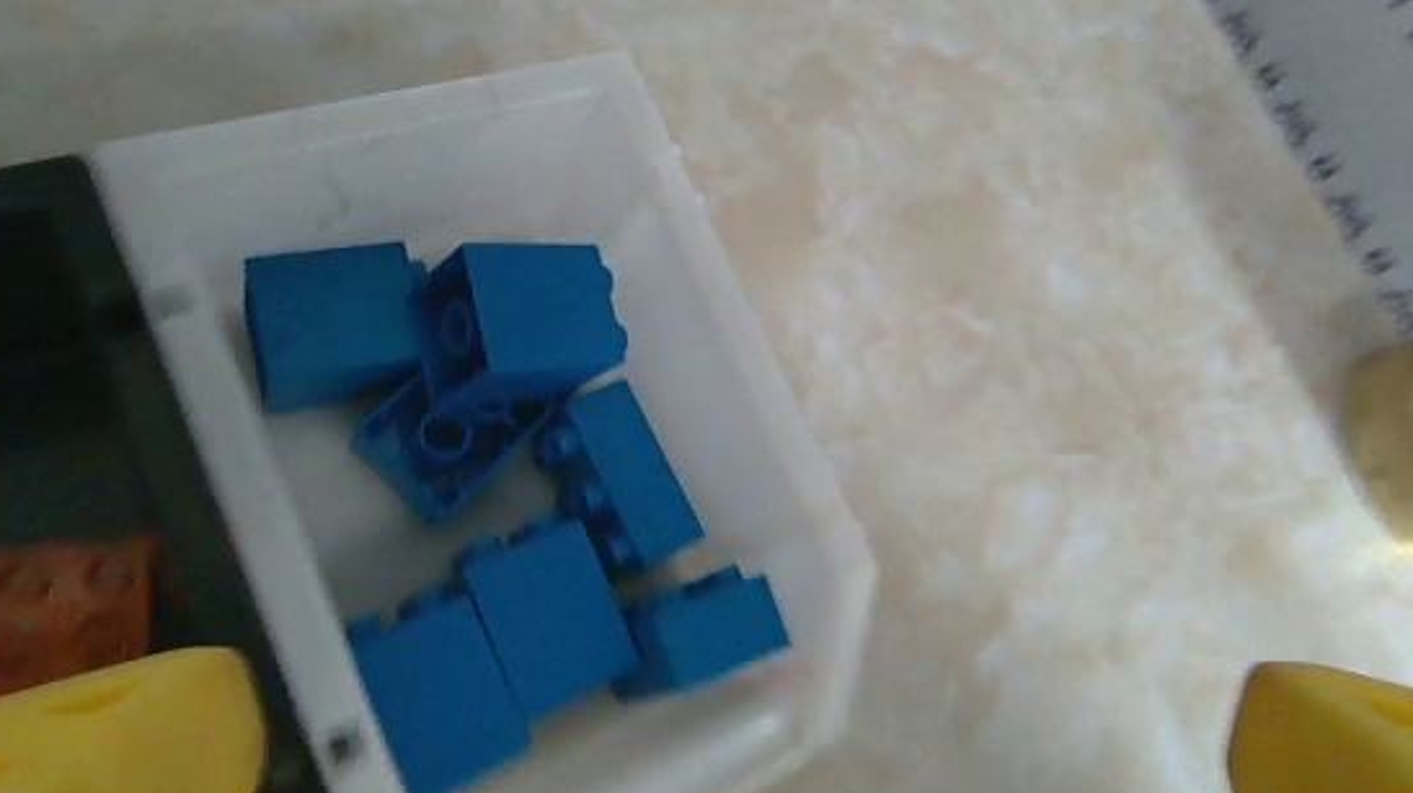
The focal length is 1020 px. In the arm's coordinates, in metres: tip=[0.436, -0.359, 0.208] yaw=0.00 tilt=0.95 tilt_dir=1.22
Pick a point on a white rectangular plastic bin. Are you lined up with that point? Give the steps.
White rectangular plastic bin: at (778, 461)
Going straight down, the gripper lands at: (436, 747)
Offset right in the image: about 0.063 m
Offset up in the image: about 0.063 m
Image right, in the arm's axes = (cos(yaw), sin(yaw)) = (cos(0.00), sin(0.00)) = (1.000, 0.000)
Image up, in the arm's axes = (-sin(yaw), cos(yaw)) = (0.000, 1.000)
Move = offset right * image right + offset up * image up = 0.063 * (1.000, 0.000) + 0.063 * (0.000, 1.000) = (0.063, 0.063) m
Target = tip + move = (0.436, -0.359) + (0.063, 0.063) = (0.499, -0.296) m
Distance to move = sqrt(0.063^2 + 0.063^2) = 0.089 m
Lined up (within 0.02 m)? 0.089 >= 0.02, so no
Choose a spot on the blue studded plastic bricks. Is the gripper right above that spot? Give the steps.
Blue studded plastic bricks: at (546, 616)
Going straight down, the gripper lands at: (436, 747)
Offset right in the image: about 0.022 m
Offset up in the image: about 0.030 m
Image right, in the arm's axes = (cos(yaw), sin(yaw)) = (cos(0.00), sin(0.00)) = (1.000, 0.000)
Image up, in the arm's axes = (-sin(yaw), cos(yaw)) = (0.000, 1.000)
Move = offset right * image right + offset up * image up = 0.022 * (1.000, 0.000) + 0.030 * (0.000, 1.000) = (0.022, 0.030) m
Target = tip + move = (0.436, -0.359) + (0.022, 0.030) = (0.458, -0.329) m
Distance to move = sqrt(0.022^2 + 0.030^2) = 0.037 m
Lined up (within 0.02 m)? 0.037 >= 0.02, so no
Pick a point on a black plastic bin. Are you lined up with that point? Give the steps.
Black plastic bin: at (16, 357)
Going straight down, the gripper lands at: (436, 747)
Offset right in the image: about -0.102 m
Offset up in the image: about 0.082 m
Image right, in the arm's axes = (cos(yaw), sin(yaw)) = (cos(0.00), sin(0.00)) = (1.000, 0.000)
Image up, in the arm's axes = (-sin(yaw), cos(yaw)) = (0.000, 1.000)
Move = offset right * image right + offset up * image up = -0.102 * (1.000, 0.000) + 0.082 * (0.000, 1.000) = (-0.102, 0.082) m
Target = tip + move = (0.436, -0.359) + (-0.102, 0.082) = (0.334, -0.277) m
Distance to move = sqrt((-0.102)^2 + 0.082^2) = 0.131 m
Lined up (within 0.02 m)? 0.131 >= 0.02, so no
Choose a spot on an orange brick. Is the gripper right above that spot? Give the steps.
Orange brick: at (68, 616)
Going straight down, the gripper lands at: (436, 747)
Offset right in the image: about -0.078 m
Offset up in the image: about 0.025 m
Image right, in the arm's axes = (cos(yaw), sin(yaw)) = (cos(0.00), sin(0.00)) = (1.000, 0.000)
Image up, in the arm's axes = (-sin(yaw), cos(yaw)) = (0.000, 1.000)
Move = offset right * image right + offset up * image up = -0.078 * (1.000, 0.000) + 0.025 * (0.000, 1.000) = (-0.078, 0.025) m
Target = tip + move = (0.436, -0.359) + (-0.078, 0.025) = (0.358, -0.334) m
Distance to move = sqrt((-0.078)^2 + 0.025^2) = 0.082 m
Lined up (within 0.02 m)? 0.082 >= 0.02, so no
